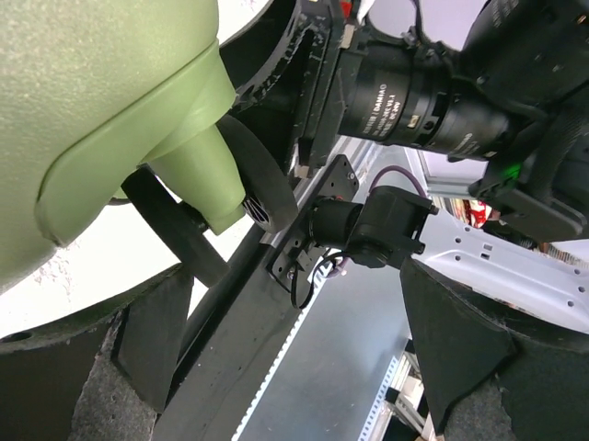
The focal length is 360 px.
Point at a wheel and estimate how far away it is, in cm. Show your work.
Position in the image: (269, 202)
Endpoints: (233, 117), (280, 229)
Apparent size = sqrt((280 - 233)^2 + (229 - 117)^2) = 121 px
Actual size ≈ 4.8 cm
Depth = focal length * actual size / apparent size = 360 * 4.8 / 121 = 14.3 cm
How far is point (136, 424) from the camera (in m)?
0.10
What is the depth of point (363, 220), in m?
0.39
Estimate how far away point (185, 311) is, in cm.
13.8
